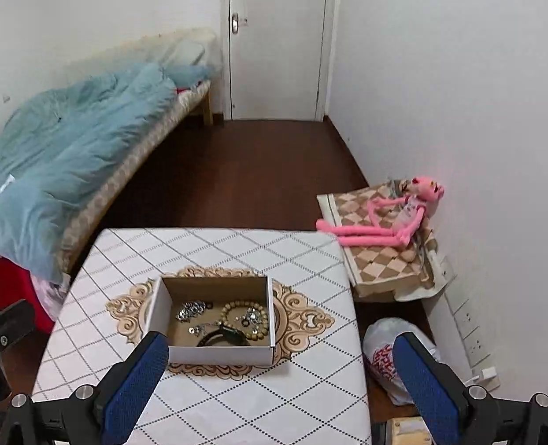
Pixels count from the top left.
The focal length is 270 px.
measured depth of the spot at pixel x=227, y=167 = 1.70 meters
the spot at pixel x=364, y=144 camera distance = 1.51 meters
the spot at pixel x=361, y=163 depth estimate = 1.58 meters
measured depth of the spot at pixel x=468, y=166 = 0.62 meters
distance from camera to the spot at pixel x=480, y=378 = 0.42 meters
camera range to the spot at pixel x=454, y=322 = 0.64 meters
the spot at pixel x=454, y=322 / the spot at pixel x=227, y=167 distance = 1.49 meters
the spot at pixel x=183, y=227 depth from viewpoint = 1.26 meters
